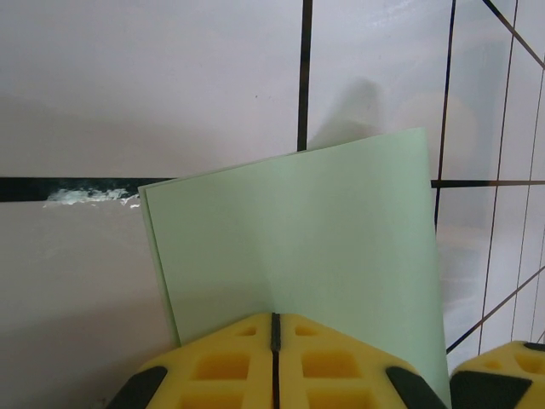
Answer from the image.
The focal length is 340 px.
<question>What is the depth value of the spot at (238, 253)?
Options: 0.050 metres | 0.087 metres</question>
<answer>0.087 metres</answer>
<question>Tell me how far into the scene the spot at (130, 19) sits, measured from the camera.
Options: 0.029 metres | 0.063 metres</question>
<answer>0.063 metres</answer>
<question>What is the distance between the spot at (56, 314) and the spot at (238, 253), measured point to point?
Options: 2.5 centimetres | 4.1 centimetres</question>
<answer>4.1 centimetres</answer>
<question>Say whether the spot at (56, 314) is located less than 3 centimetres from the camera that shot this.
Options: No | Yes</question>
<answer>No</answer>
